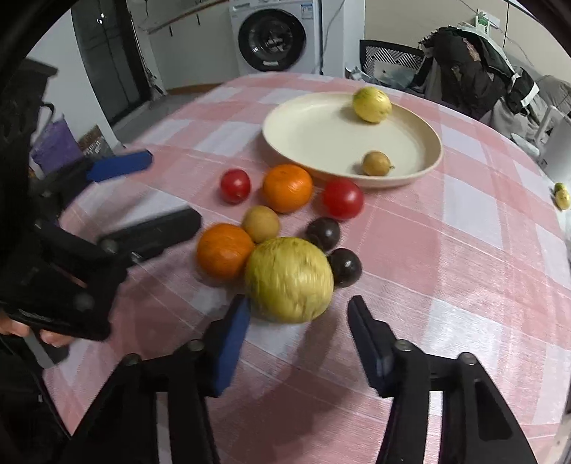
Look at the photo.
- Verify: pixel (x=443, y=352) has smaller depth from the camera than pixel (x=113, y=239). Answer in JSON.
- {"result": false}
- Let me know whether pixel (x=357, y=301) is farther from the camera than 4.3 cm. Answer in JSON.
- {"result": true}
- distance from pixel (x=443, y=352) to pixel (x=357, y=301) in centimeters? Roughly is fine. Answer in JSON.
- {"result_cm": 8}
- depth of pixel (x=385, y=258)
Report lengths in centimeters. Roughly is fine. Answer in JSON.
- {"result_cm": 15}
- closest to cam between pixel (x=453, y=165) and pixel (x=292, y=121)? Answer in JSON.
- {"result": "pixel (x=453, y=165)"}
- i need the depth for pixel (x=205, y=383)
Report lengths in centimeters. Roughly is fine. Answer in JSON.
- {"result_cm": 6}
